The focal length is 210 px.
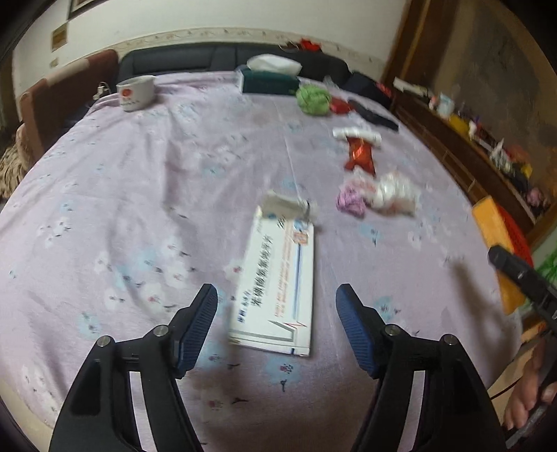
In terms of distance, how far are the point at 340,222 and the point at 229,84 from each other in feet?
1.654

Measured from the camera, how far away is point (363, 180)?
8.92 inches

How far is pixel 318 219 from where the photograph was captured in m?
0.211

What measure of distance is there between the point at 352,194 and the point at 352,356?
15.6 centimetres

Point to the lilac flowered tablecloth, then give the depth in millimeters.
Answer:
(139,174), 204 millimeters

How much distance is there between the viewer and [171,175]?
0.681ft

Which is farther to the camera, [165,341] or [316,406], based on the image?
[316,406]

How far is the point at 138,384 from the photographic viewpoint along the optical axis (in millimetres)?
89

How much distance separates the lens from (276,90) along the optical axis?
0.447 meters

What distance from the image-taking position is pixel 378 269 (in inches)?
7.29

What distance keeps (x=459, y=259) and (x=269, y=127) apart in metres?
0.360

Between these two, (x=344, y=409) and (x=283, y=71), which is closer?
(x=344, y=409)

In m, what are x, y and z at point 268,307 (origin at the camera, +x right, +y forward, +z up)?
(-0.006, 0.146, -0.054)

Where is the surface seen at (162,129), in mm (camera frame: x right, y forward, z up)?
(-181, 272, 160)

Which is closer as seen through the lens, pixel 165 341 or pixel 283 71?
pixel 165 341

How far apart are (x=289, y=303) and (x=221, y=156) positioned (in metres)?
0.191

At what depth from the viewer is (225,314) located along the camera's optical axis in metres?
0.136

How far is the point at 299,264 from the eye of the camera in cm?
17.3

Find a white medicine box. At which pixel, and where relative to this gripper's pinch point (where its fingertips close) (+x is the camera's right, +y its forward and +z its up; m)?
(275, 282), offset (-0.001, 0.029, -0.003)
